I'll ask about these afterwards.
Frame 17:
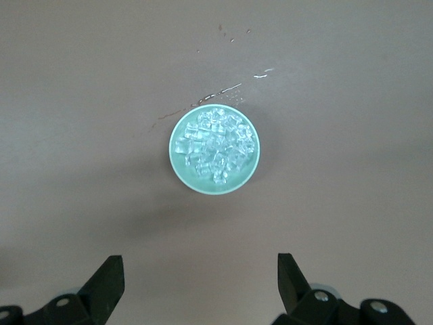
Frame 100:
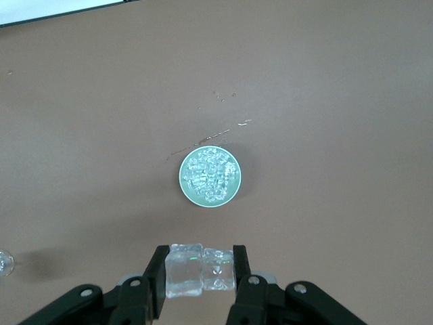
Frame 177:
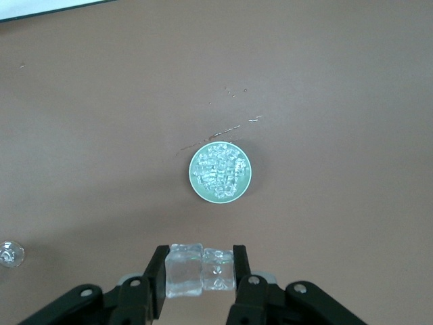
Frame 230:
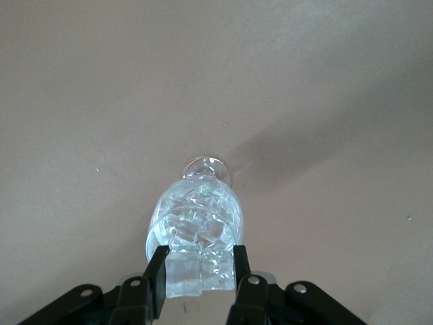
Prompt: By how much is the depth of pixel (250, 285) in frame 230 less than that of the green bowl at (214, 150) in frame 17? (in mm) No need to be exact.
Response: 300 mm.

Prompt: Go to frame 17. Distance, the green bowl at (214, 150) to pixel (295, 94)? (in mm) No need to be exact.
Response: 163 mm.

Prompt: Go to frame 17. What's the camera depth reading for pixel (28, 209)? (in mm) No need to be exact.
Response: 456 mm.

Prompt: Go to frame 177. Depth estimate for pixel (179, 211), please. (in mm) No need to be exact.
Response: 629 mm.

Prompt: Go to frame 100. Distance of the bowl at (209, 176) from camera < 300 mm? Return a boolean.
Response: False

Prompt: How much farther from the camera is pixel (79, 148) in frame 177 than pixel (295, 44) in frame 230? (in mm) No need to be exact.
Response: 283 mm.

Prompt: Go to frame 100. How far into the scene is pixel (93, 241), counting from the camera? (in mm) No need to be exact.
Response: 635 mm.

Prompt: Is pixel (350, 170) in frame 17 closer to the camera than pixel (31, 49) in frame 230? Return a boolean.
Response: False

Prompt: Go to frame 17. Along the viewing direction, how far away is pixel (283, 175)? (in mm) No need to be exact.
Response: 449 mm.

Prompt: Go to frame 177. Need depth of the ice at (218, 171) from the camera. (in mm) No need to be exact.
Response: 589 mm.

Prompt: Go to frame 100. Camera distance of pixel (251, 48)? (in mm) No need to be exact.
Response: 594 mm.

